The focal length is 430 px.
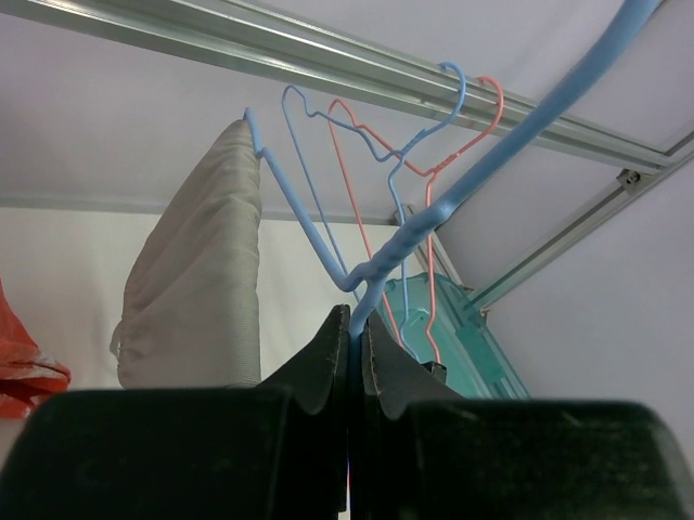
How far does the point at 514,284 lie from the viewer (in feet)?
2.69

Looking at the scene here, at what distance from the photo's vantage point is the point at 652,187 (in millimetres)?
658

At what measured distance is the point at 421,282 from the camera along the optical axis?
84.8cm

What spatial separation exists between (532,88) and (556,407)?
932 mm

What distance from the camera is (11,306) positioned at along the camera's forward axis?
1.740 feet

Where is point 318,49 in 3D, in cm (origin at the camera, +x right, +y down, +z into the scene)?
(-2.0, -12.6, 25.1)

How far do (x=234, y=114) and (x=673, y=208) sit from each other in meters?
0.71

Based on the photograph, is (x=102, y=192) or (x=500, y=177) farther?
(x=500, y=177)

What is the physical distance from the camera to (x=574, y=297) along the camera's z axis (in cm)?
82.6

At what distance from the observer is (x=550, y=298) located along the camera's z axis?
86.7 centimetres

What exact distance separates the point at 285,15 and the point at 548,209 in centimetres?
78.0

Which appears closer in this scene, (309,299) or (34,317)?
(34,317)

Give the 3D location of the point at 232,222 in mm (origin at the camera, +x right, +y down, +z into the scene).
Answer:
(-70, -22, 248)

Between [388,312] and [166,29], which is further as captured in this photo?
[388,312]

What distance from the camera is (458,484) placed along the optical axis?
2.9cm

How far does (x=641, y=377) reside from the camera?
2.392 feet

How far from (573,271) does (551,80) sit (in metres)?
0.38

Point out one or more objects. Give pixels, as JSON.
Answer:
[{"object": "hanger", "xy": [434, 211]}]
